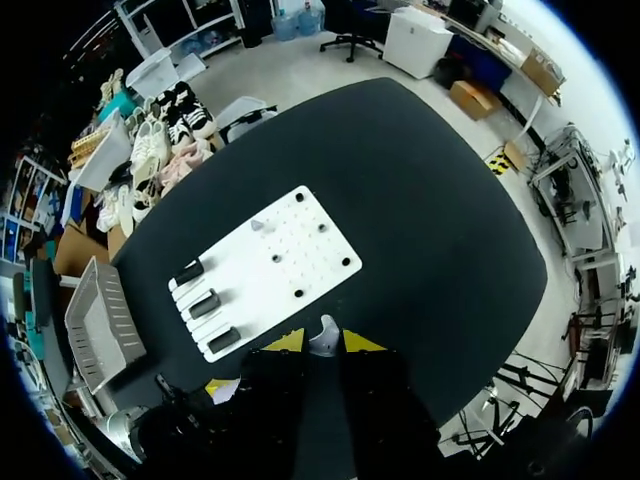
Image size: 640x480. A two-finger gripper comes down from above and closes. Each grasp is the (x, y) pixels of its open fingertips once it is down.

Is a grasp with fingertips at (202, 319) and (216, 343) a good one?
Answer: No

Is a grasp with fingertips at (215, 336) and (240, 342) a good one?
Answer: No

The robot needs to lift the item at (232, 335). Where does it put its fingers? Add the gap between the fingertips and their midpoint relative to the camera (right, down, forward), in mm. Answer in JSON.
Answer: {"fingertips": [[219, 327], [235, 350]], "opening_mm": 43, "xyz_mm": [-147, 134, 276]}

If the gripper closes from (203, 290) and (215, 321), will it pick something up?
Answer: Yes

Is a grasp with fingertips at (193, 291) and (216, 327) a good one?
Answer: Yes

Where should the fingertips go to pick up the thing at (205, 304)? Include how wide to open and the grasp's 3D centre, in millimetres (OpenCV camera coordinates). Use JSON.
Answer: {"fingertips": [[203, 293], [217, 316]], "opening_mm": 43, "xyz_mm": [-177, 83, 285]}

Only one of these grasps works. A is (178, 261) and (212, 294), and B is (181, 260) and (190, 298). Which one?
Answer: B

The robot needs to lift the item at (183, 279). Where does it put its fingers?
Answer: [[188, 262], [198, 284]]

